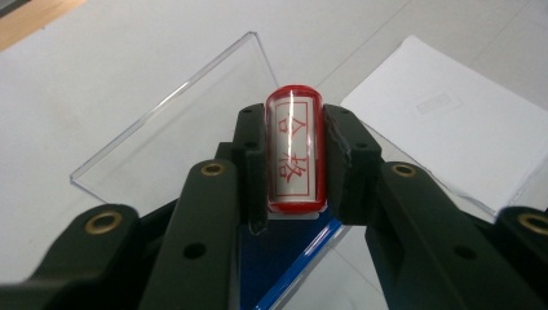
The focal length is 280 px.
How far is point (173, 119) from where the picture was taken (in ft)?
0.864

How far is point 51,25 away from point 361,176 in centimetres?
41.5

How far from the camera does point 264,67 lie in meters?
0.281

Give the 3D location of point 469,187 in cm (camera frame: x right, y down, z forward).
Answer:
(15.2, 2.5, 21.7)

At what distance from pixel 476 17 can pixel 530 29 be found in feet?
0.162

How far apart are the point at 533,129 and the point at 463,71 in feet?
0.243

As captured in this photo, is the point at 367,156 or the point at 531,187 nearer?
the point at 367,156

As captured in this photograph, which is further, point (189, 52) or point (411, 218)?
point (189, 52)

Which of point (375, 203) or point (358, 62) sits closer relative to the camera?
point (375, 203)

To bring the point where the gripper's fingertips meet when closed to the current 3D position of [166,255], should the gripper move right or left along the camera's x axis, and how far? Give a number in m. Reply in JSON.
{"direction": "left", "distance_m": 0.025}

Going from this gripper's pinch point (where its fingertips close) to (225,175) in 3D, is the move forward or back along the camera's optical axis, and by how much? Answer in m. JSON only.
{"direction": "back", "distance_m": 0.030}

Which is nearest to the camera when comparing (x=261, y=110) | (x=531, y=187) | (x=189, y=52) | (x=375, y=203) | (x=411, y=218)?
(x=411, y=218)

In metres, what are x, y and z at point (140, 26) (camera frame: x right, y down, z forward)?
(-0.154, -0.149, 0.321)

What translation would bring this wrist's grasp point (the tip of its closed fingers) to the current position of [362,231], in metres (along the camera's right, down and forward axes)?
(0.062, 0.062, 0.103)

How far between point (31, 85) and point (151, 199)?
0.199 meters

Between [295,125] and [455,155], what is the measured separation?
0.188 meters

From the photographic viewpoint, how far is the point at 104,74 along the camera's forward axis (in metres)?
0.294

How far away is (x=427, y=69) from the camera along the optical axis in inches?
10.35

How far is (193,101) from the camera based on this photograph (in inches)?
10.64

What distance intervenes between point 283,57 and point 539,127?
0.231 m

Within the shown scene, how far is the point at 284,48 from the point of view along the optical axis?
290mm

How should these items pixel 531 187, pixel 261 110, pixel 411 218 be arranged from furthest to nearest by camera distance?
pixel 531 187 → pixel 261 110 → pixel 411 218

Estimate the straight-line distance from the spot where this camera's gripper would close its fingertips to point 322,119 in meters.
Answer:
0.017

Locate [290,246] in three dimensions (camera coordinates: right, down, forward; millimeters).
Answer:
(11, 64, 197)

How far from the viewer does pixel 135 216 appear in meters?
0.064

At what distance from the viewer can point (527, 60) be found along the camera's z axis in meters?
0.261

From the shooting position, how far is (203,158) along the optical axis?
0.804 feet
